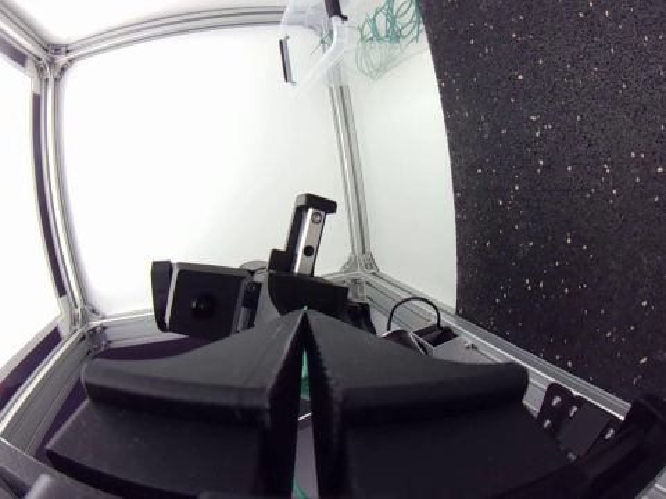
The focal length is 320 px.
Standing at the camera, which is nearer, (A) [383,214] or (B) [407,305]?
(B) [407,305]

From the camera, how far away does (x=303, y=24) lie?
57.5cm

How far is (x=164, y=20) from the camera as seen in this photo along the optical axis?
0.54m

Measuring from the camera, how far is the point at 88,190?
582 millimetres

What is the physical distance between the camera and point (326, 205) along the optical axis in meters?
0.18

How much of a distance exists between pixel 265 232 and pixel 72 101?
0.62 m

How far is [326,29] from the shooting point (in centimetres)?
62.9

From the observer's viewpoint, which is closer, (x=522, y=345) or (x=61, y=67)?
(x=522, y=345)

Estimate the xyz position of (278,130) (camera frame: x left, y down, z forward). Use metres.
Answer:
(0.130, -0.288, 0.719)

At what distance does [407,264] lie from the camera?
2.145 ft

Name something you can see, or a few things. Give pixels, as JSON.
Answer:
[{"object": "transparent bin", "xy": [321, 40]}]

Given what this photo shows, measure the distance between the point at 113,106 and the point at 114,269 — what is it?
1.334ft

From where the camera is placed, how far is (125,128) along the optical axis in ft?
1.94

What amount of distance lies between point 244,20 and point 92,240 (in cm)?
66.7

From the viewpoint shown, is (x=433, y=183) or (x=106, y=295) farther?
(x=106, y=295)

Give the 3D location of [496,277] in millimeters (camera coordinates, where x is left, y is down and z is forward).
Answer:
(-227, 41, 397)

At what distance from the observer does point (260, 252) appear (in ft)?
2.48

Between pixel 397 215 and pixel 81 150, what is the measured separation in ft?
2.52
